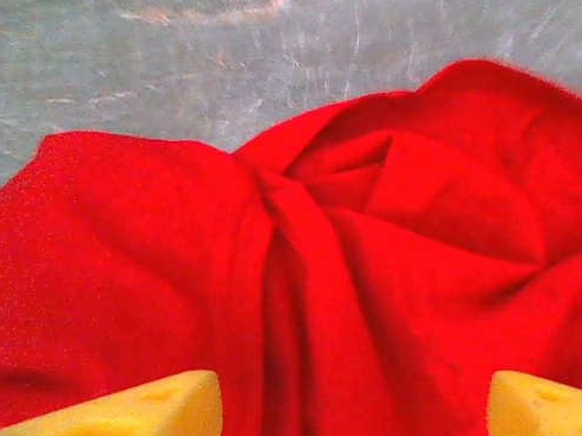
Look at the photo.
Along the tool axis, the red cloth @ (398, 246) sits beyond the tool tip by 10 centimeters.
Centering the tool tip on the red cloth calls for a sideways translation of 2 centimeters to the right.
